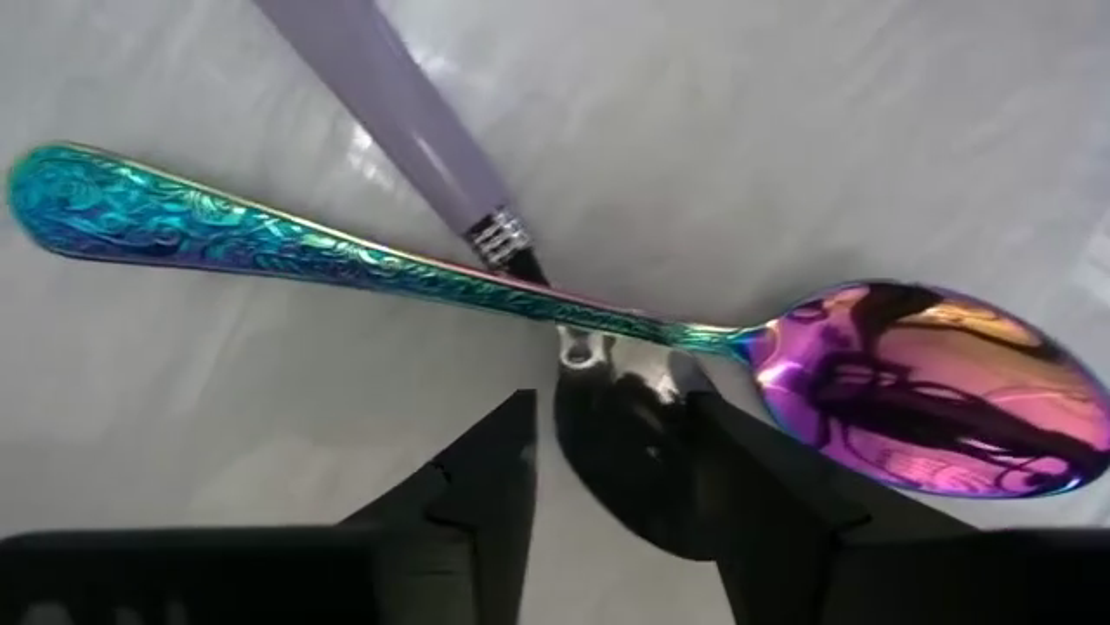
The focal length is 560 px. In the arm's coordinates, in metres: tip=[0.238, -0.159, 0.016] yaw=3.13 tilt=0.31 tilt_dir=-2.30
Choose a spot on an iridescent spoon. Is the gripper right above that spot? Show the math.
Iridescent spoon: pixel (519, 297)
Going straight down, the gripper lands at: (612, 415)
Gap right in the picture ~ -0.017 m
Gap up in the picture ~ 0.024 m
Picture right, in the arm's axes = (cos(yaw), sin(yaw)) = (cos(3.13), sin(3.13)) = (-1.000, 0.012)
Picture up, in the arm's axes = (-sin(yaw), cos(yaw)) = (-0.012, -1.000)
Move = gap right * picture right + gap up * picture up = -0.017 * (-1.000, 0.012) + 0.024 * (-0.012, -1.000) = (0.017, -0.024) m
Goal = tip + move = (0.238, -0.159) + (0.017, -0.024) = (0.255, -0.183) m
Distance to move = sqrt(0.017**2 + (-0.024)**2) = 0.029 m
Lined up (within 0.02 m)? 0.029 >= 0.02, so no
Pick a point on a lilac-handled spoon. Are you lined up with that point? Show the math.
Lilac-handled spoon: pixel (391, 113)
Going straight down, the gripper lands at: (612, 415)
Gap right in the picture ~ -0.040 m
Gap up in the picture ~ 0.058 m
Picture right, in the arm's axes = (cos(yaw), sin(yaw)) = (cos(3.13), sin(3.13)) = (-1.000, 0.012)
Picture up, in the arm's axes = (-sin(yaw), cos(yaw)) = (-0.012, -1.000)
Move = gap right * picture right + gap up * picture up = -0.040 * (-1.000, 0.012) + 0.058 * (-0.012, -1.000) = (0.039, -0.058) m
Goal = tip + move = (0.238, -0.159) + (0.039, -0.058) = (0.277, -0.217) m
Distance to move = sqrt(0.039**2 + (-0.058)**2) = 0.070 m
Lined up (within 0.02 m)? 0.070 >= 0.02, so no
